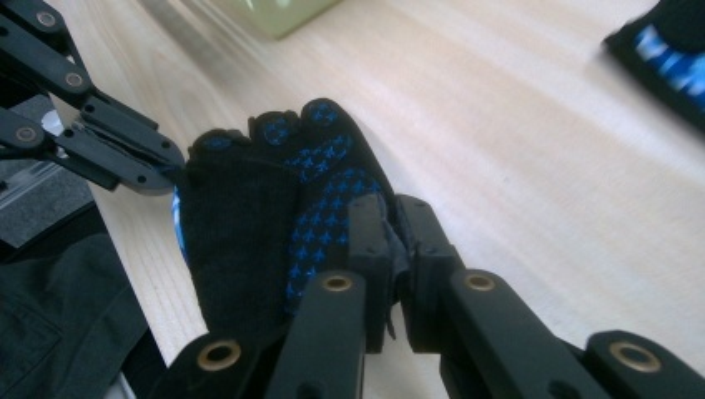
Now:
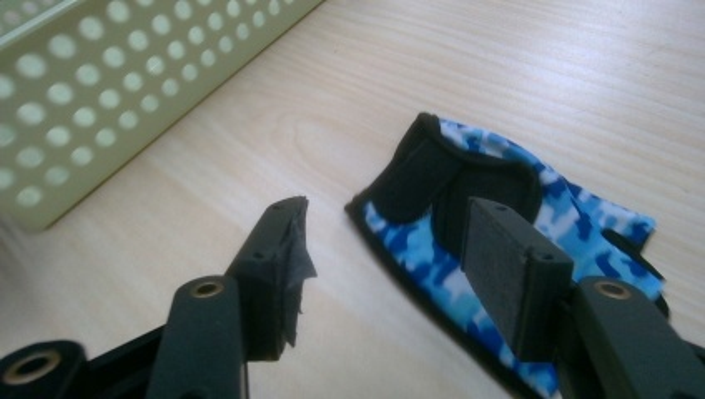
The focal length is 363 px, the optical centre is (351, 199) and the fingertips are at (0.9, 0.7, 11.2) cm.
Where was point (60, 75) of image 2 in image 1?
out of view
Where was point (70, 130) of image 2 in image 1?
out of view
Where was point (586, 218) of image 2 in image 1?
out of view
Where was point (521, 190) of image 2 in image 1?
out of view
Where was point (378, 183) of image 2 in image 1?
[663, 8]
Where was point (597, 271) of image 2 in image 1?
out of view
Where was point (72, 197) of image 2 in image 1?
[305, 12]
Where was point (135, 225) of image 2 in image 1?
[365, 43]
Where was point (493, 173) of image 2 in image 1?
out of view
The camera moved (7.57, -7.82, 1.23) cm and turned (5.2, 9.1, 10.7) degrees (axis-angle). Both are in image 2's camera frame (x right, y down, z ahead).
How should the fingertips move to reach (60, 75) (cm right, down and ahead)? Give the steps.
Match in image 1: out of view, so can't triangulate
Depth by eye: about 16.4 cm
Right of the camera: about -13.3 cm
Down from the camera: about -5.7 cm
Offset = (right, down, depth) - fingertips = (-13.3, -5.7, 16.4) - (0.9, 0.7, 11.2) = (-14.2, -6.4, 5.2) cm
Would the fingertips close on that exact spot? no
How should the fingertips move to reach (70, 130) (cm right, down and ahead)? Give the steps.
Match in image 1: out of view, so can't triangulate
Depth by eye: about 17.8 cm
Right of the camera: about -14.0 cm
Down from the camera: about -3.4 cm
Offset = (right, down, depth) - fingertips = (-14.0, -3.4, 17.8) - (0.9, 0.7, 11.2) = (-14.9, -4.1, 6.6) cm
Would the fingertips close on that exact spot? no
